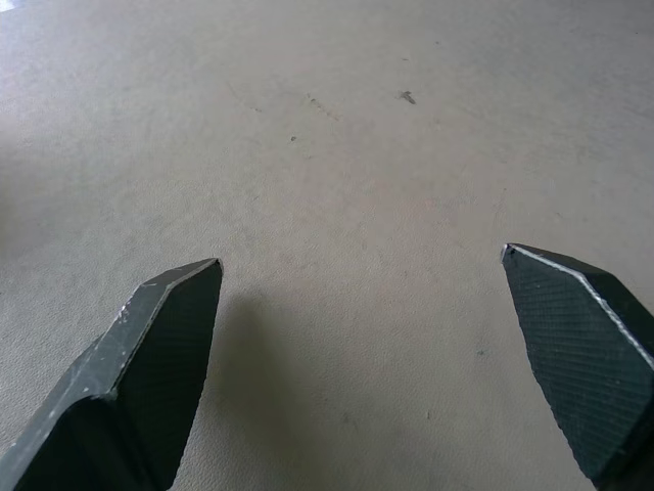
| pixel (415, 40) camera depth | 19 centimeters |
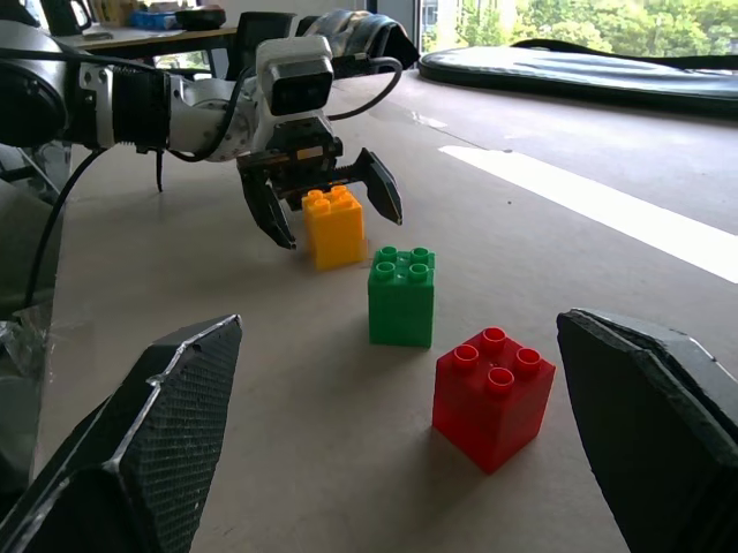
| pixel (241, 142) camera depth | 38 centimeters |
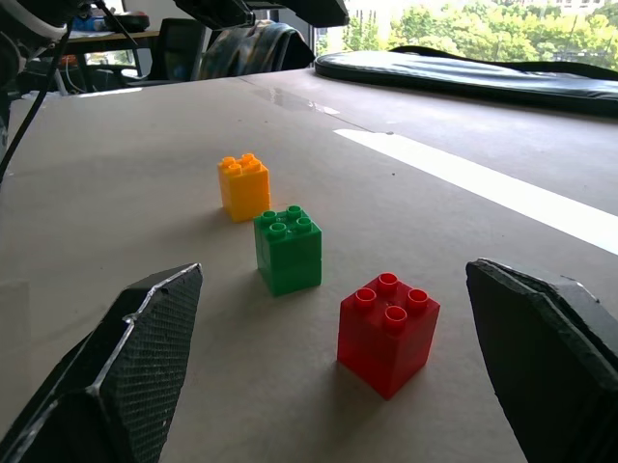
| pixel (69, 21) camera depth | 31 centimeters |
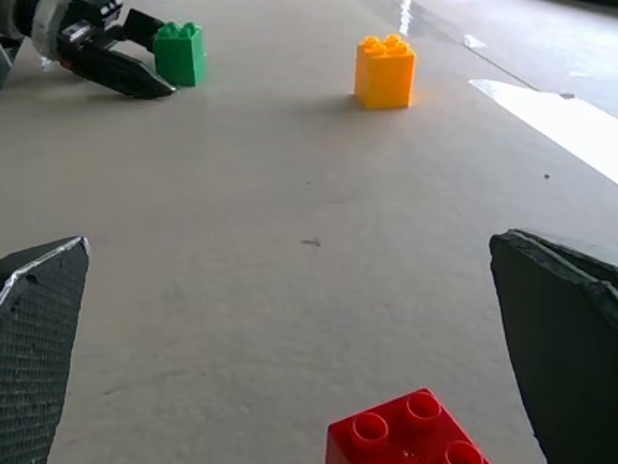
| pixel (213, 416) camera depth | 19 centimeters |
